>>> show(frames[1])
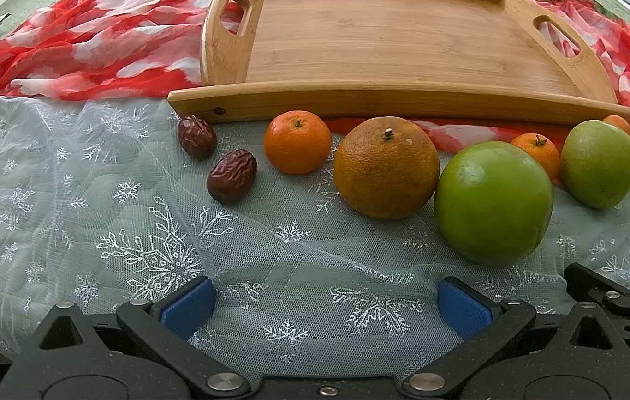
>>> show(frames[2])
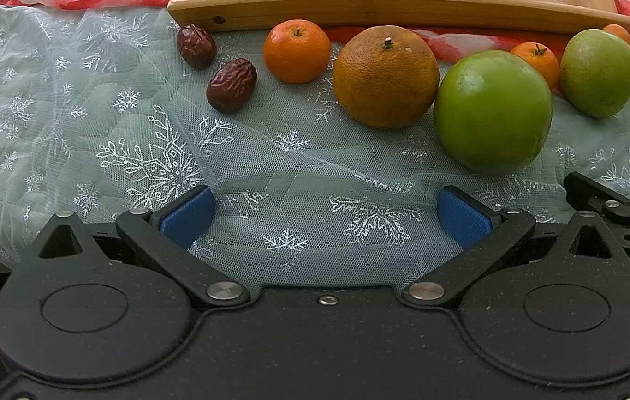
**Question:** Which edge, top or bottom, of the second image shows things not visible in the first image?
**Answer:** bottom

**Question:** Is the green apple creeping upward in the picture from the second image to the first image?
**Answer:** no

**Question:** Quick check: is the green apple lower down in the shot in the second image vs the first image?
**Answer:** no

